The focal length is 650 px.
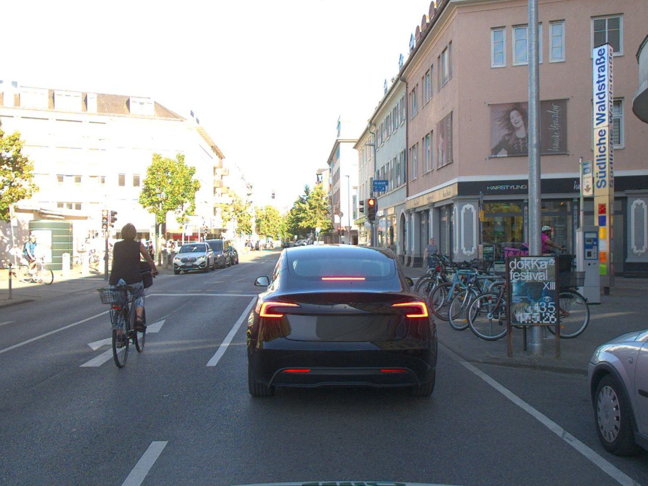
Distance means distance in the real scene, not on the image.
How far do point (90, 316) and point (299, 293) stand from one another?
373 inches

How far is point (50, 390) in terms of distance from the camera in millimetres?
6790

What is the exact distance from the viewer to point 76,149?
78985mm

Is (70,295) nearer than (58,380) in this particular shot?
No

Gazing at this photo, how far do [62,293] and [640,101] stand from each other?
1774 centimetres

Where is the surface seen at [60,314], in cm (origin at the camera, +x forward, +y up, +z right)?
(1472, -153, -595)

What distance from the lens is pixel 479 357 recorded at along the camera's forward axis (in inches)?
335

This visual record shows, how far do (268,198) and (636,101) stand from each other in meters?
54.8

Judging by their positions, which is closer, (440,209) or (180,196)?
(440,209)

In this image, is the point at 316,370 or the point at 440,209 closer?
the point at 316,370

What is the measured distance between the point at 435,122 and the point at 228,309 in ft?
65.8

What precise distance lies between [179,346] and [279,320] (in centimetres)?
426

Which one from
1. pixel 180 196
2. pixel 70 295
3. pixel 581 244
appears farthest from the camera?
pixel 180 196

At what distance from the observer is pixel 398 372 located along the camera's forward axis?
5694 mm

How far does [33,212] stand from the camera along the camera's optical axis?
1677 inches

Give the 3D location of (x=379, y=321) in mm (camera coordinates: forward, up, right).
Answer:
(5619, -642, 477)

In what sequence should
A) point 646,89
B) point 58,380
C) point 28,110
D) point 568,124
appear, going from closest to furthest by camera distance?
point 58,380
point 646,89
point 568,124
point 28,110

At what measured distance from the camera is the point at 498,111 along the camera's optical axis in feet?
87.9

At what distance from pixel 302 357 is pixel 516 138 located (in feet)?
75.8

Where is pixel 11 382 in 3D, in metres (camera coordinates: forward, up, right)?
(7.27, -1.48, -3.47)

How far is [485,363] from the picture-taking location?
8.40 metres

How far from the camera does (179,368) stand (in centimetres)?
784

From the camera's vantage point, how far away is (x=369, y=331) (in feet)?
18.8
